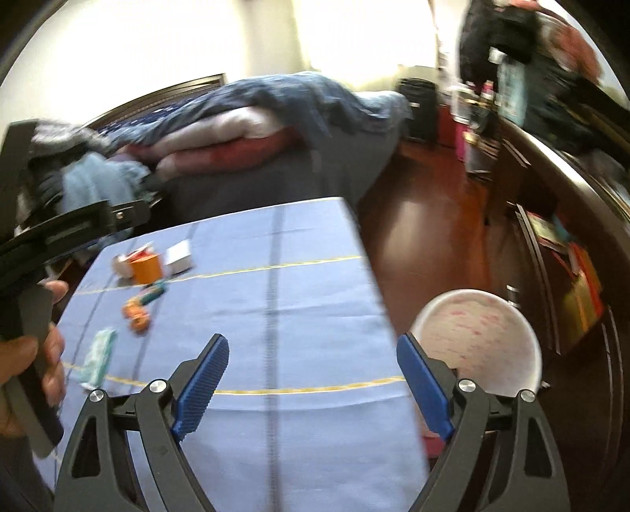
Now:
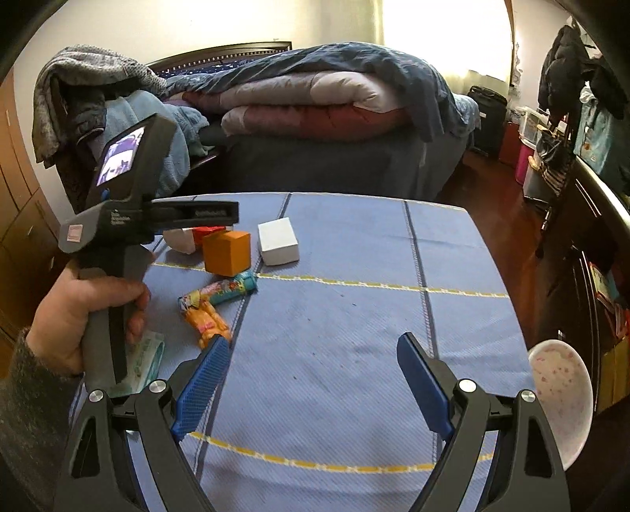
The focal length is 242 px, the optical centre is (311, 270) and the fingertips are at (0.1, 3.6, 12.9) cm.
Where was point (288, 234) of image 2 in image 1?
[183, 250]
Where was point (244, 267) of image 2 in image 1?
[158, 277]
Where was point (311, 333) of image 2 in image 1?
[192, 308]
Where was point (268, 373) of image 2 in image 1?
[167, 336]
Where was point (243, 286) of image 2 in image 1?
[157, 289]
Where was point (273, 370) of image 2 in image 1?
[169, 333]
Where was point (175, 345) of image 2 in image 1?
[121, 331]
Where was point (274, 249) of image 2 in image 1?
[174, 261]
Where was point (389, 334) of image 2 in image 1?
[240, 301]
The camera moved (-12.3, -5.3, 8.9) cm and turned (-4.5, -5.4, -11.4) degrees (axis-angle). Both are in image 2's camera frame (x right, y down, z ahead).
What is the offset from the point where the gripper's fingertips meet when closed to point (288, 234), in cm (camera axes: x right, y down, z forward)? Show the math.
Match in image 1: (183, 250)
Lens distortion: too large to triangulate
Estimated depth: about 24.4 cm
Right of the camera = (x - centre x) * depth / focal length = (288 - 311) * 24.4 / 242 = -2.3 cm
Down from the camera = (y - centre y) * depth / focal length = (234 - 270) * 24.4 / 242 = -3.6 cm
Offset = (right, down, depth) - fingertips = (-2.3, -3.6, 24.4) - (0.1, 3.6, 12.9) = (-2.4, -7.2, 11.5) cm
If I closed now, would that point be between the fingertips? no
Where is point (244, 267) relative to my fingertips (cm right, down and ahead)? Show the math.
Match in image 1: (158, 277)
Lens distortion: too large to triangulate
Estimated depth: about 22.7 cm
Right of the camera = (x - centre x) * depth / focal length = (244 - 311) * 22.7 / 242 = -6.3 cm
Down from the camera = (y - centre y) * depth / focal length = (267 - 270) * 22.7 / 242 = -0.3 cm
Offset = (right, down, depth) - fingertips = (-6.3, -0.3, 22.7) - (0.1, 3.6, 12.9) = (-6.4, -3.9, 9.8) cm
If I closed now, would that point be between the fingertips? no
